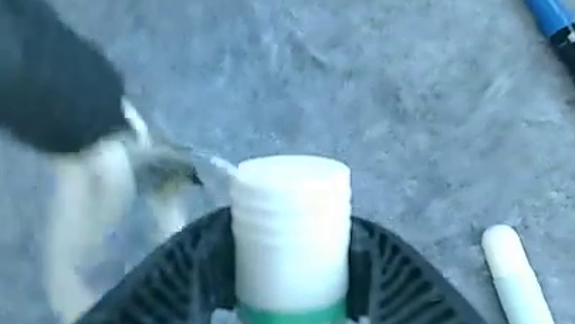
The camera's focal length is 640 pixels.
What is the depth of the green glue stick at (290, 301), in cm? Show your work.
Physical size ≈ 1.9 cm
Endpoints: (237, 301), (344, 301)
Size in the image = 344 − 237 = 107 px
Depth = focal length × physical size / size in the image = 640 × 1.9 / 107 = 11.4 cm
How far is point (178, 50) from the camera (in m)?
0.215
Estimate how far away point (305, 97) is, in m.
0.210
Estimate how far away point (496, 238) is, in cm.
19.3
